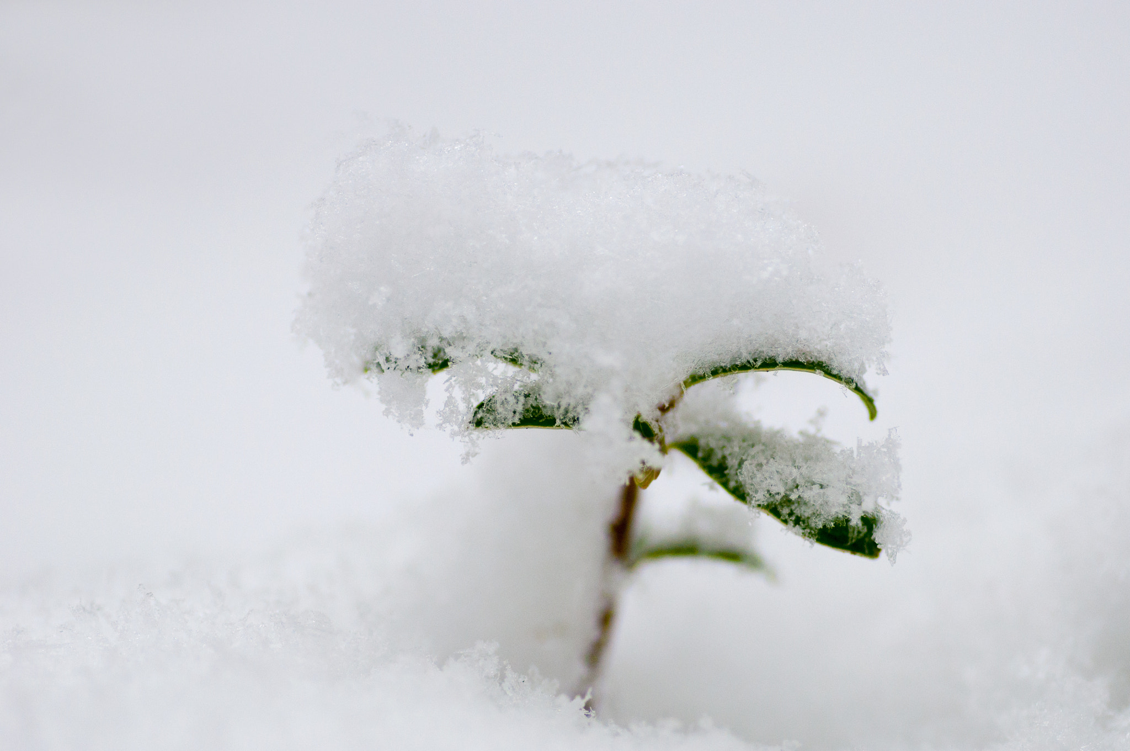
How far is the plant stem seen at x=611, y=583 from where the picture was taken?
Approx. 4.4 inches
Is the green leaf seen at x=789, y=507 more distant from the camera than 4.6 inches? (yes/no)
No
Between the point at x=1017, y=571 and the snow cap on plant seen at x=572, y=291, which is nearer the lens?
The snow cap on plant seen at x=572, y=291
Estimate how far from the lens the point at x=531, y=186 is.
Approx. 3.6 inches
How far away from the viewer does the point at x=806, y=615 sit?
Approx. 5.6 inches
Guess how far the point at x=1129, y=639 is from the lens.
Approx. 4.9 inches
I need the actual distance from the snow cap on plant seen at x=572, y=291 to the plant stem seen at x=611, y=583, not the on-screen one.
Approx. 1.6 inches
